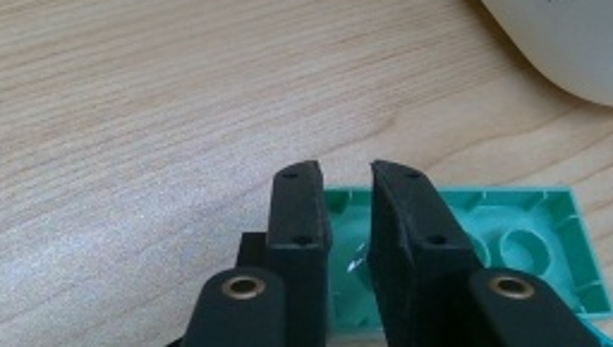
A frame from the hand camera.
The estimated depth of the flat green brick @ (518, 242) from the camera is 11.3 centimetres.
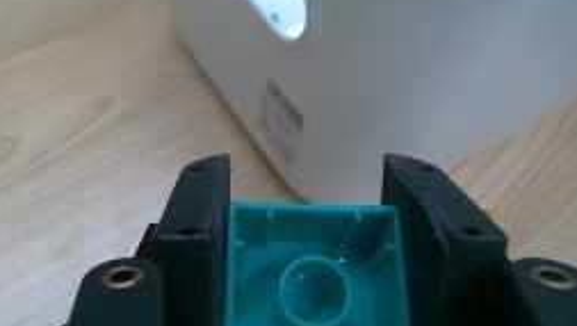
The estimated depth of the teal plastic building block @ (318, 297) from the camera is 8.8 centimetres.
